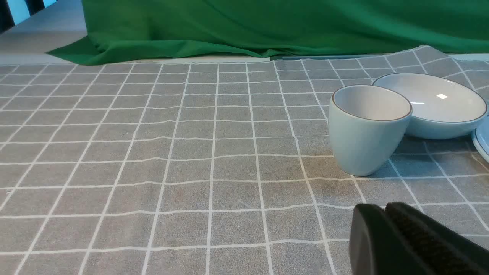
More than 1 inch wide: is that true of the cup? Reply YES or NO.
Answer: YES.
